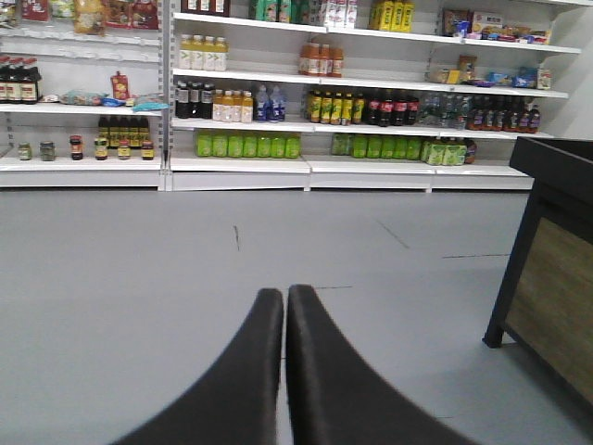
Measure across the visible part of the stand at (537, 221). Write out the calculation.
Actual span ≈ 66.1 cm
Edges: (537, 139), (537, 356)
Span in pixels = 356 - 139 = 217 px
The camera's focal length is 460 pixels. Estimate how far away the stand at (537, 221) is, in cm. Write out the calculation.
Distance = focal length * actual span / span in pixels = 460 * 66.1 / 217 = 140.1 cm
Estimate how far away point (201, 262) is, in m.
1.981
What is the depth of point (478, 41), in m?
2.891
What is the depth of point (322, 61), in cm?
284.7
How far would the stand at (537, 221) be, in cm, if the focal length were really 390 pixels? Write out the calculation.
Distance = focal length * actual span / span in pixels = 390 * 66.1 / 217 = 118.8 cm
